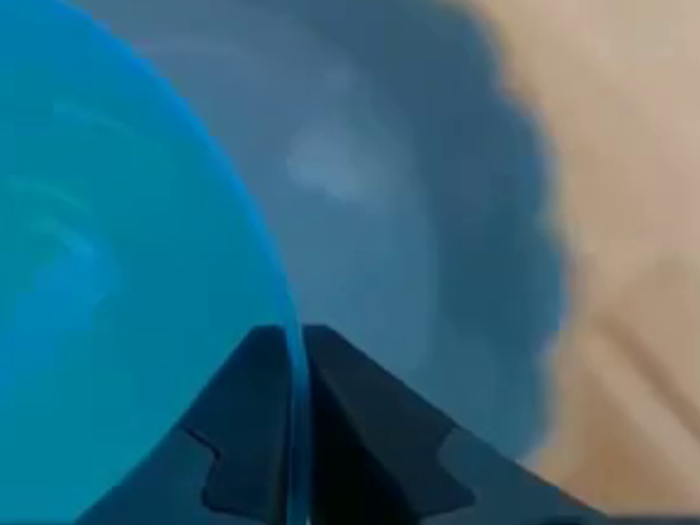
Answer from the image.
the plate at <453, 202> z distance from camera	22.0 centimeters
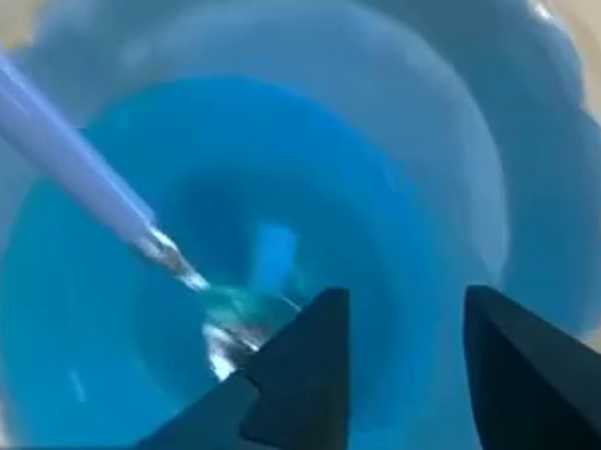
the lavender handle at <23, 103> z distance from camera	17.8 centimeters
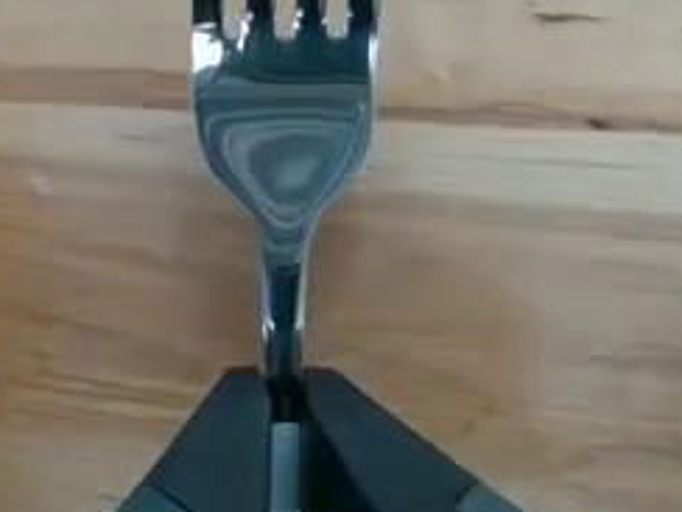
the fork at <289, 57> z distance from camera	11.0 centimeters
